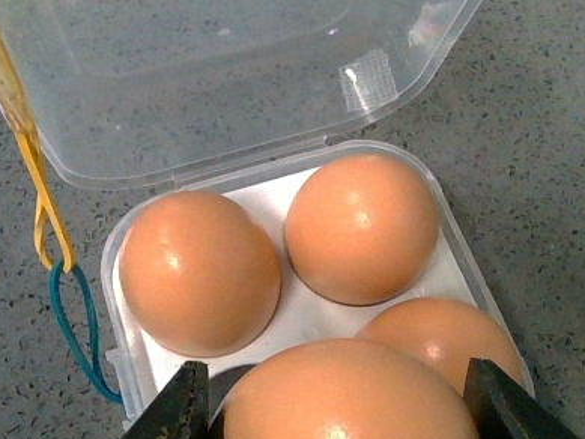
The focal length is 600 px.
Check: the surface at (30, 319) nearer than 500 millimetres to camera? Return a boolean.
true
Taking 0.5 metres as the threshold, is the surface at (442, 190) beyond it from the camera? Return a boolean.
false
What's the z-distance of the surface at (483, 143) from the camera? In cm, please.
I'd say 23.7 centimetres.
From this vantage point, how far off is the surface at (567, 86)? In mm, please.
Its depth is about 252 millimetres.
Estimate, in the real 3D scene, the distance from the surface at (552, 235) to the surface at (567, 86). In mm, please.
That's roughly 71 millimetres.
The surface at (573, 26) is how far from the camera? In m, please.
Somewhere near 0.267 metres.
